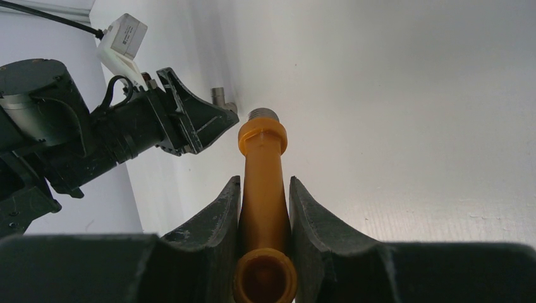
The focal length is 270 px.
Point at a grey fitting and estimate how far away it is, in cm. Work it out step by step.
Pixel: (259, 113)
Edge pixels: (248, 113), (276, 114)
Apparent span = √((276 - 248)² + (114 - 113)²) = 28 px
Actual span ≈ 1.6 cm
Depth = focal length · actual span / apparent span = 270 · 1.6 / 28 = 15.4 cm
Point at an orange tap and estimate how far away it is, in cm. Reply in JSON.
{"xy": [265, 274], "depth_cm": 9.1}
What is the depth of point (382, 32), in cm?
23.3
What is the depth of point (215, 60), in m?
0.404
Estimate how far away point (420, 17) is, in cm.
21.2
